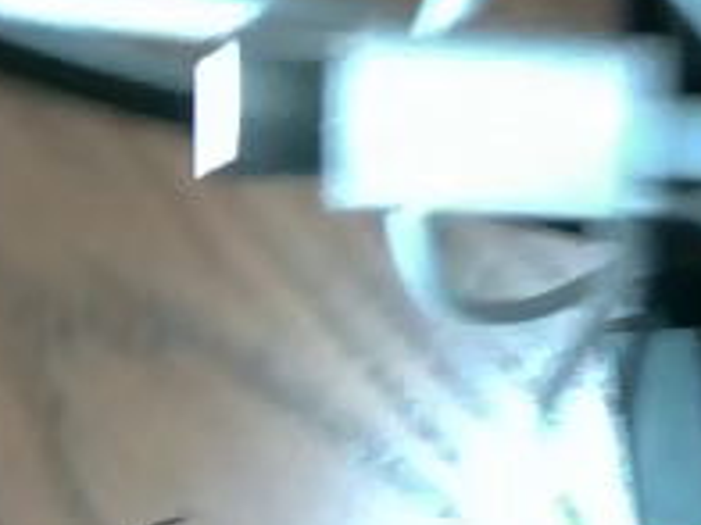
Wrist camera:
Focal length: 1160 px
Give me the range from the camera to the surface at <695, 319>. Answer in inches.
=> Around 5.9 inches.
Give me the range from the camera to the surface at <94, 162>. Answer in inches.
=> Around 8.3 inches.
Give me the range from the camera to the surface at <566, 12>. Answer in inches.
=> Around 6.3 inches.
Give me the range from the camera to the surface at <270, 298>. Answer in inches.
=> Around 7.8 inches.
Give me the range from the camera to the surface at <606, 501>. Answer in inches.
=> Around 6.7 inches.
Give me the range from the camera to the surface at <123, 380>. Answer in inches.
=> Around 8.6 inches.
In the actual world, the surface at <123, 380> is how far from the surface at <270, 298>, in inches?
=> Around 1.4 inches.
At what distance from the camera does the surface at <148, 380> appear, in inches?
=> Around 8.5 inches.
